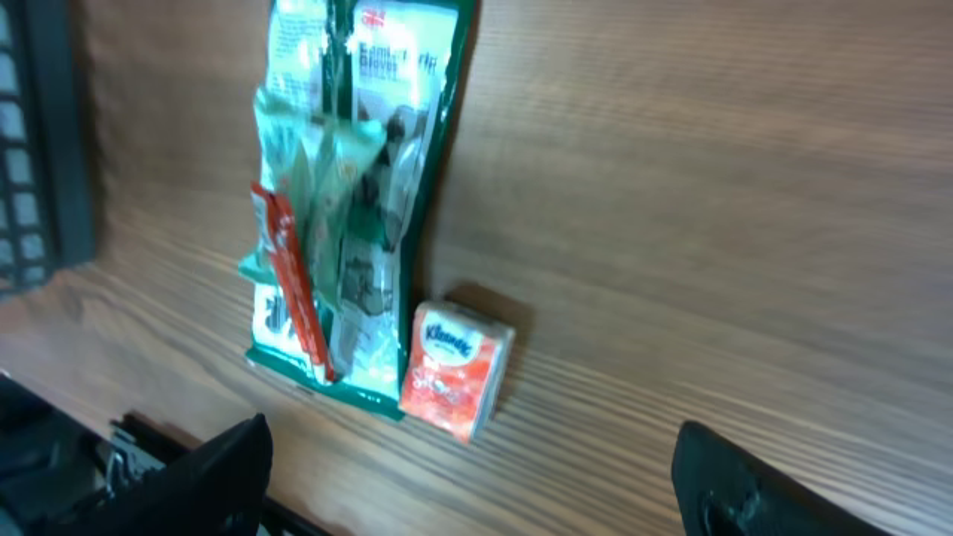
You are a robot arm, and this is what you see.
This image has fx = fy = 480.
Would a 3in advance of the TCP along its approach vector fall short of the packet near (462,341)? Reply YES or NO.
YES
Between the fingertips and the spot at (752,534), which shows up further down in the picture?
the spot at (752,534)
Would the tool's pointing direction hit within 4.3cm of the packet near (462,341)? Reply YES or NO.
NO
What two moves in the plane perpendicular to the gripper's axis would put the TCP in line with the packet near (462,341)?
left 0.2in; down 3.0in
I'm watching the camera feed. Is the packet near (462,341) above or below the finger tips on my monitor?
above
